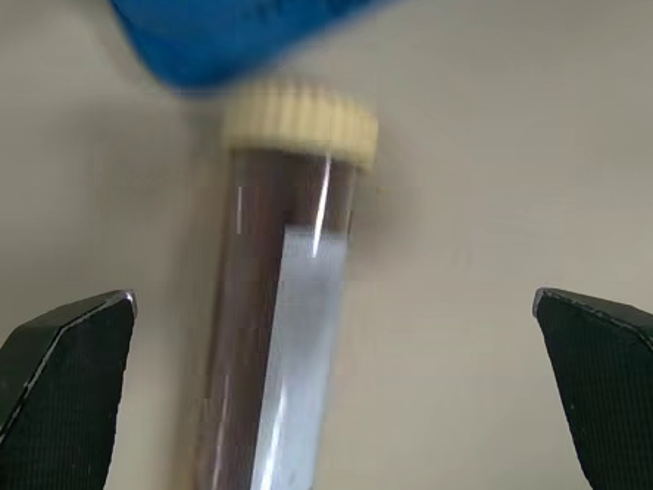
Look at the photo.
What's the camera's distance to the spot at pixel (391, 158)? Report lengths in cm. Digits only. 15.4
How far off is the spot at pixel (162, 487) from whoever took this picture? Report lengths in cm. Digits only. 14.6
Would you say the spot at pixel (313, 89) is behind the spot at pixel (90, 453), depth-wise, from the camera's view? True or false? true
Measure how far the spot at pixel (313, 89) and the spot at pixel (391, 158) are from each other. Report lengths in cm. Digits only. 2.7
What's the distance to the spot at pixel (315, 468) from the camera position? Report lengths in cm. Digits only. 15.0
